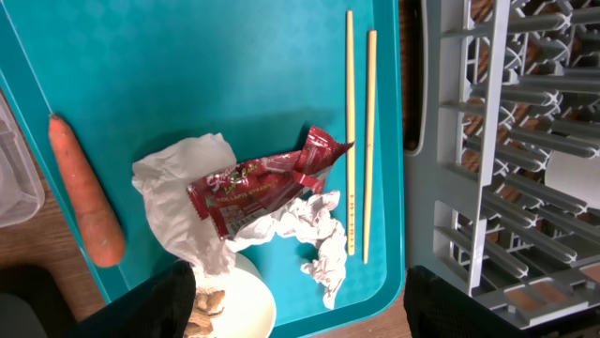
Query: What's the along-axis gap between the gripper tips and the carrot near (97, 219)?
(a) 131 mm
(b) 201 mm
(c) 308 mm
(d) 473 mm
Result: (a)
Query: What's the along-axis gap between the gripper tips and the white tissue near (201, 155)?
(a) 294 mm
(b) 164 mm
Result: (b)
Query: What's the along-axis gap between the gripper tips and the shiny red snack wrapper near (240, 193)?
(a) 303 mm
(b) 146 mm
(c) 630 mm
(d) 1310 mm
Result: (b)
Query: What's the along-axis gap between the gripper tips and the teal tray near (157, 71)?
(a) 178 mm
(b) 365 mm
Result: (a)
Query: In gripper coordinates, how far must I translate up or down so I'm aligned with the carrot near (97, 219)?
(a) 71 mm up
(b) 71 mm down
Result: (b)
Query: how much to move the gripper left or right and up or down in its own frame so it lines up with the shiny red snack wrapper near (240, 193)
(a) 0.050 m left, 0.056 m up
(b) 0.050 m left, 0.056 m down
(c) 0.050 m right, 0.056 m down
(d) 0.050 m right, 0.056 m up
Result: (b)
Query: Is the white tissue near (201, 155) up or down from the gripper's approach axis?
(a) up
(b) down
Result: (b)
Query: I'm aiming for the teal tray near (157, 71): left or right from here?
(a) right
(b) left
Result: (b)
